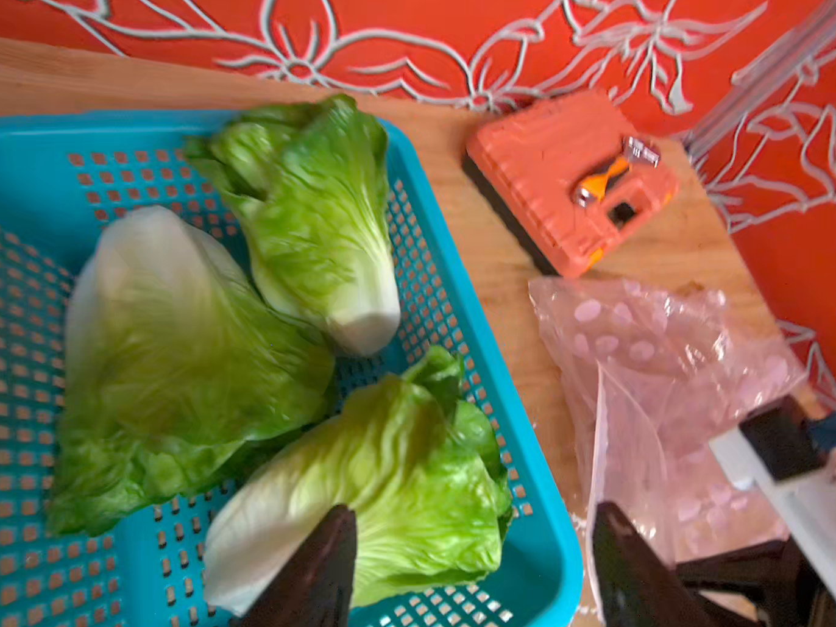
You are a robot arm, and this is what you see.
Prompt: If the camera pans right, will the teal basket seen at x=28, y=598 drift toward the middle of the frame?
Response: no

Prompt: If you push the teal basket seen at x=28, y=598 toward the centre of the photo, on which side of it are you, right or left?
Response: left

